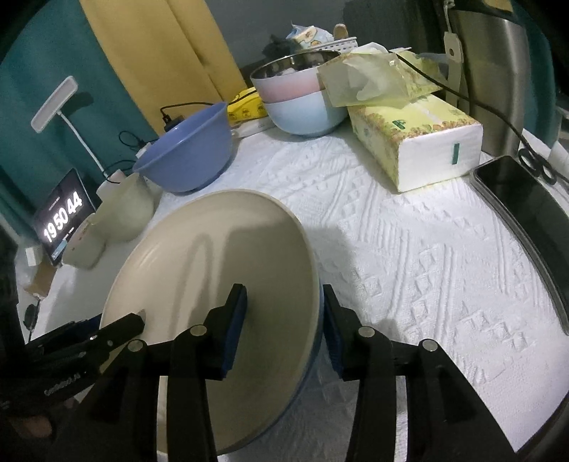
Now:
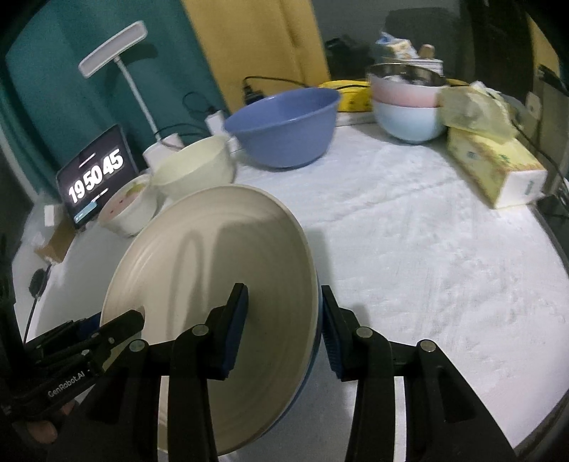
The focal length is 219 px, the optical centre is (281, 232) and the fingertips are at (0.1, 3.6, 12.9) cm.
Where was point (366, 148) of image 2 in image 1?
[265, 153]
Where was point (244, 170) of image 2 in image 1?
[166, 197]
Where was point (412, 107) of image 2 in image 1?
[299, 97]
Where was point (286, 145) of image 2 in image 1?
[181, 169]
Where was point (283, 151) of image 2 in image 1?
[182, 175]
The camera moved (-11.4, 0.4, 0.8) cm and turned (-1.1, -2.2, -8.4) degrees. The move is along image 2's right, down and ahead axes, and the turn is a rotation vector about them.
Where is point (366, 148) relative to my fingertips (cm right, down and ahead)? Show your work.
Same point in image 1: (265, 153)
Lens distortion: too large to triangulate
Estimated depth ~ 27.7 cm
Right of the camera ~ 12.0 cm
Down from the camera ~ -11.9 cm
Offset = (right, down, depth) - fingertips = (12.0, -11.9, 27.7) - (0.1, 3.6, 12.9) = (11.9, -15.5, 14.8) cm
Is that point where the fingertips would close? no
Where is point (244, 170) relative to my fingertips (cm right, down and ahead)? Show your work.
Same point in image 1: (166, 197)
Lens distortion: too large to triangulate
Estimated depth ~ 32.6 cm
Right of the camera ~ -5.7 cm
Down from the camera ~ -9.5 cm
Offset = (right, down, depth) - fingertips = (-5.7, -9.5, 32.6) - (0.1, 3.6, 12.9) = (-5.8, -13.1, 19.7) cm
Is that point where the fingertips would close? no
